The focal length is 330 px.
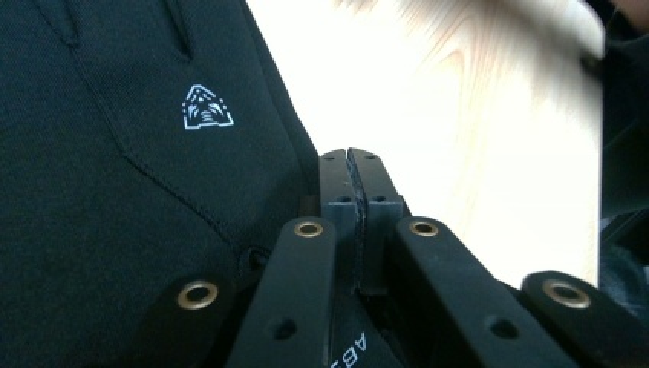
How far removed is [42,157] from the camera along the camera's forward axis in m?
0.09

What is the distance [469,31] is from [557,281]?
19.1cm

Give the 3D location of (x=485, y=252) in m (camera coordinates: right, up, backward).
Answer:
(0.072, -0.030, -0.148)

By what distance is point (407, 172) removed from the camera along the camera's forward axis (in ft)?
0.48

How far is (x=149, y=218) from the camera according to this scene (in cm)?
9.5

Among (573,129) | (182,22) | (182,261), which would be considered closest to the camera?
(182,261)

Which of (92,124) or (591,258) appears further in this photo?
(591,258)

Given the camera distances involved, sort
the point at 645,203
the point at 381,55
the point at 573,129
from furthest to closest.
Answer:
the point at 645,203
the point at 573,129
the point at 381,55

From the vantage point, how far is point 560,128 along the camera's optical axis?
208mm

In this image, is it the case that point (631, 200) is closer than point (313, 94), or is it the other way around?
point (313, 94)

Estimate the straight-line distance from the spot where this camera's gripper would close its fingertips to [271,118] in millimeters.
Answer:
42

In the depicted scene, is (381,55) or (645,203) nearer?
(381,55)

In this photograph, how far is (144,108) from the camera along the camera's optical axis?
10.5 centimetres

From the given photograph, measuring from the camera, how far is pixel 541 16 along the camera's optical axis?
0.835ft

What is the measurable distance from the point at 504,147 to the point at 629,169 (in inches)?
8.89

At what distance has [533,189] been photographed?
177mm

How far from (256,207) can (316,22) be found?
0.327 feet

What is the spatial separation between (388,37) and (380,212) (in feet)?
0.41

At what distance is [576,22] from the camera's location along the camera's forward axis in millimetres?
275

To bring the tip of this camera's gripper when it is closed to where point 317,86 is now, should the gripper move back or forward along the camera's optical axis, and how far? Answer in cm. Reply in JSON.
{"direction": "forward", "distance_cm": 3.3}

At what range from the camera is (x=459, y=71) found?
18.9cm

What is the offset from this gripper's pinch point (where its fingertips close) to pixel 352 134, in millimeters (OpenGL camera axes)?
(2, 23, -31)

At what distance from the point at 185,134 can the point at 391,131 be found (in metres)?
0.09

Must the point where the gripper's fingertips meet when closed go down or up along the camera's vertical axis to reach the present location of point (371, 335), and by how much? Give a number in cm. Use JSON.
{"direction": "down", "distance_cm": 4.3}

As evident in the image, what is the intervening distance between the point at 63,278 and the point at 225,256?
0.04 m

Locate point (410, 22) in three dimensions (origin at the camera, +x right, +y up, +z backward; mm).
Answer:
(49, 92, -187)

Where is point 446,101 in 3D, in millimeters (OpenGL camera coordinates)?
(64, 43, -174)
